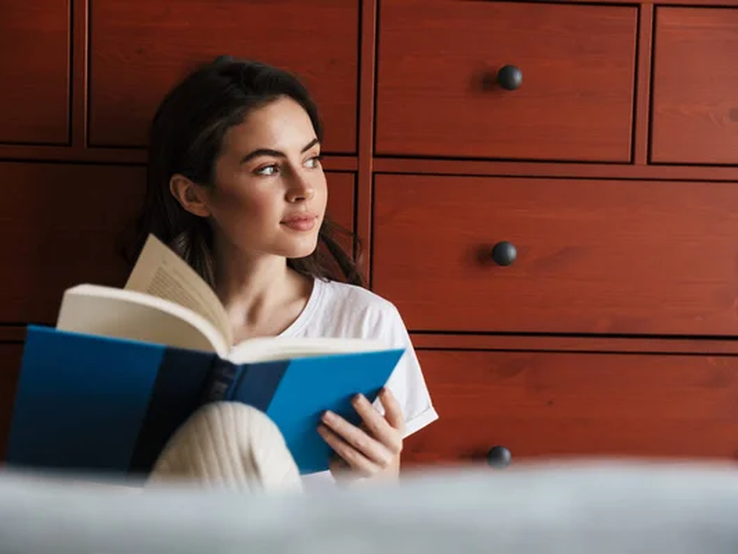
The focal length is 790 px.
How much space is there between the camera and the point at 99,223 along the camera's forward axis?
1245 mm

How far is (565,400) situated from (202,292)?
0.69m

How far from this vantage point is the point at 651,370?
4.20 feet

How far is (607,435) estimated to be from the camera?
1.28 m

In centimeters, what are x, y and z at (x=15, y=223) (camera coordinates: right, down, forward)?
(-55, -8, 123)

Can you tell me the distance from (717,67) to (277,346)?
887 mm

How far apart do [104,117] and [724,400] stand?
1.08 m

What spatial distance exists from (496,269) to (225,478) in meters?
0.75

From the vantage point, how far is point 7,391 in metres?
1.24

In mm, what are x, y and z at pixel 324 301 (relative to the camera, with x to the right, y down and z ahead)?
(-67, 36, 1191)

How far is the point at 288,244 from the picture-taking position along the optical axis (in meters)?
1.10

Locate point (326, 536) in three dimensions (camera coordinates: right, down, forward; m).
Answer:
(-0.01, 0.07, 0.22)

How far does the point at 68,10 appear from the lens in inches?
47.5

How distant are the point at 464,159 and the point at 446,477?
1.05 m

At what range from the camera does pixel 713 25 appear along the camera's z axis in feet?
4.12

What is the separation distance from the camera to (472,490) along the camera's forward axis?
232 mm

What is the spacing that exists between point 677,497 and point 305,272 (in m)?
1.05

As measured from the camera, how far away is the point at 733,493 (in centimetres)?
23
